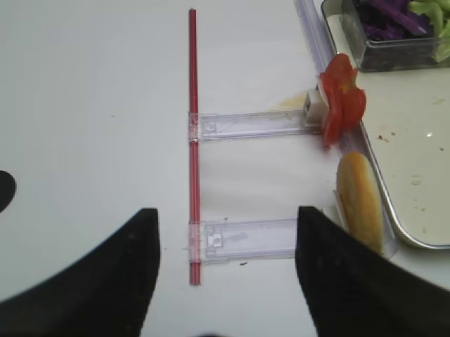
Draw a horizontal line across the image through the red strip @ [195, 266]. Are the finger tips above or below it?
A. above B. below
A.

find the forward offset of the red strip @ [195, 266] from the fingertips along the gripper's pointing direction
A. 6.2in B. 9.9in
A.

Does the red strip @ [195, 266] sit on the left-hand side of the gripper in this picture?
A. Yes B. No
A.

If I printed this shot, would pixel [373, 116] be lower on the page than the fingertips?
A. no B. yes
A.

